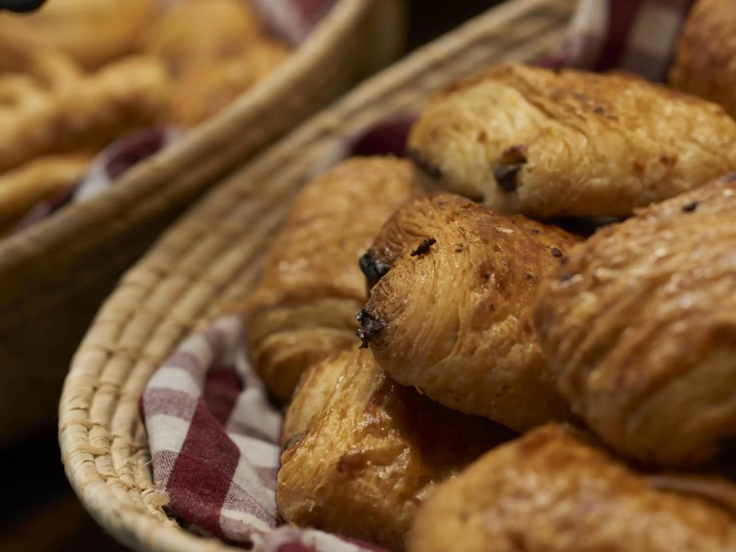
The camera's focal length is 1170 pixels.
Relative to the camera, the golden brown pastry seen at (319, 268) sits at a depth of 39.0 centimetres.
